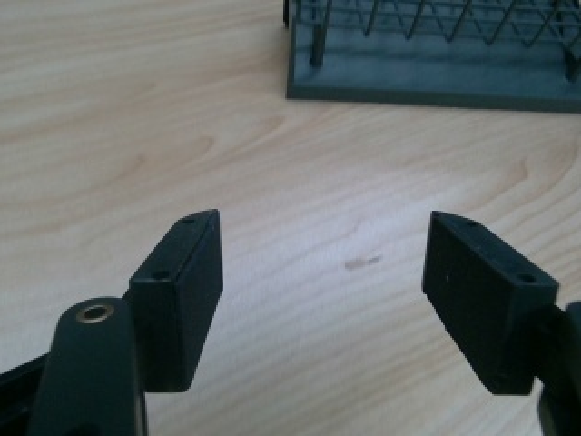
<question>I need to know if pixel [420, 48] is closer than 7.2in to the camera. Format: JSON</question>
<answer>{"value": false}</answer>
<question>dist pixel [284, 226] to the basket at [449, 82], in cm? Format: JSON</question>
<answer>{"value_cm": 16.2}</answer>
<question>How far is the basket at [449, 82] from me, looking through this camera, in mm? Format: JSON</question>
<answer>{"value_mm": 275}</answer>
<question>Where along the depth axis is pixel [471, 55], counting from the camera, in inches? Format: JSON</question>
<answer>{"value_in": 11.3}</answer>
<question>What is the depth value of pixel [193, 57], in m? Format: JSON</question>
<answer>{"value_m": 0.291}</answer>
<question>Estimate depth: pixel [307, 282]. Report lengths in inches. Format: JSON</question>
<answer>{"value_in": 7.9}</answer>
